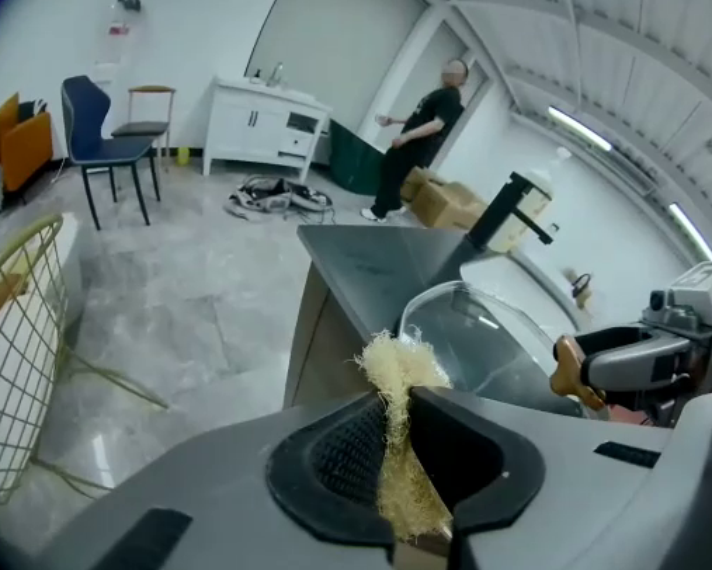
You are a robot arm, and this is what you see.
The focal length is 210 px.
Compute the depth of point column 375, row 173 in camera coordinates.
=> 239 cm
What's the additional depth of point column 570, row 173 compared with the pale scrubber at column 393, row 376?
=> 254 cm
whether point column 207, row 270 is farther from the viewer than point column 327, row 103
=> no
